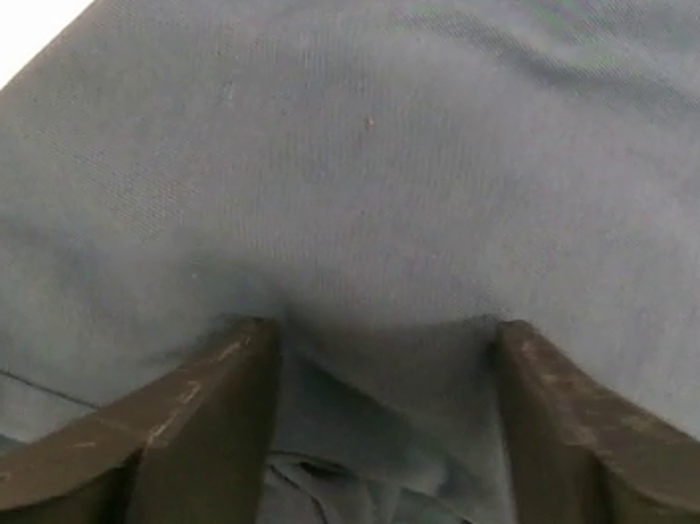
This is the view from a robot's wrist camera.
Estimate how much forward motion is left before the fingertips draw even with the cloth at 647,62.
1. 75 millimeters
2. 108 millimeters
1.

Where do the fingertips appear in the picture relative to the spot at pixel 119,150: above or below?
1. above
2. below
2.

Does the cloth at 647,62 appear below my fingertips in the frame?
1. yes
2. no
2.

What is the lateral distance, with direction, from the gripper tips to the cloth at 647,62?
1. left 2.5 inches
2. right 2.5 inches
2.

